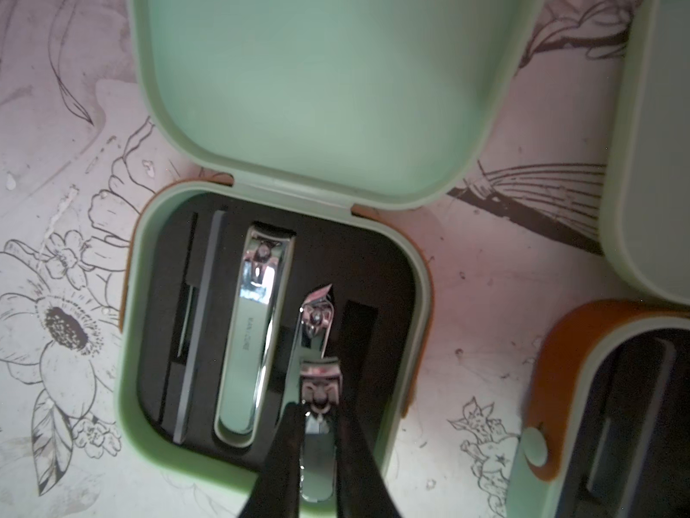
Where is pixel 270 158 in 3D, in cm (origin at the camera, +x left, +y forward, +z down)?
(2.5, 9.5, -3.2)

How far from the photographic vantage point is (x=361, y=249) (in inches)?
4.11

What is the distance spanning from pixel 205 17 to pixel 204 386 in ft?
0.387

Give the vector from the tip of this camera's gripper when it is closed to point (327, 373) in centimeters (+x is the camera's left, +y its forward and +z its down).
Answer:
(-0.3, -0.7, -1.6)

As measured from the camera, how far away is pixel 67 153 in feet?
0.376

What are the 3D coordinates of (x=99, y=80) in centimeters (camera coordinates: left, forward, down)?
(10.4, 11.1, -7.0)

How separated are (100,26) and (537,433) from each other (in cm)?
22.6

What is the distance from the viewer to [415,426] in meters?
0.126

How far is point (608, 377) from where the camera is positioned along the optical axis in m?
0.109

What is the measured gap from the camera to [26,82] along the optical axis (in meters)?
0.111

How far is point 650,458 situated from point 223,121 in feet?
0.592

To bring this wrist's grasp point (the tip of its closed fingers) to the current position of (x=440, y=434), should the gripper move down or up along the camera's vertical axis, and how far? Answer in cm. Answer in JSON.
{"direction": "down", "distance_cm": 1.9}

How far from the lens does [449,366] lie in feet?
0.404

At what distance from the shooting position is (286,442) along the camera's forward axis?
0.075 m

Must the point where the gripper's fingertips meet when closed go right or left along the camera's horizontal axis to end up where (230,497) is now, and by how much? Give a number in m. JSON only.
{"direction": "left", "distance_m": 0.044}

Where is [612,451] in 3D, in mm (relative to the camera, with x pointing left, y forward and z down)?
(-92, 112, 62)

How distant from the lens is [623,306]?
0.112 m

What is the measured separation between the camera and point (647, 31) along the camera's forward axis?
10.8cm

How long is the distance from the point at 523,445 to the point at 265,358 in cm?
10.3

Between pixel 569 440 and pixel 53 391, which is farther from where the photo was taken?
pixel 53 391

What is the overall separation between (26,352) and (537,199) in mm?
231

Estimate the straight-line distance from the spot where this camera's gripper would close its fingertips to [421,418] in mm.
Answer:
52

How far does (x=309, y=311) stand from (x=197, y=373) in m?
0.051
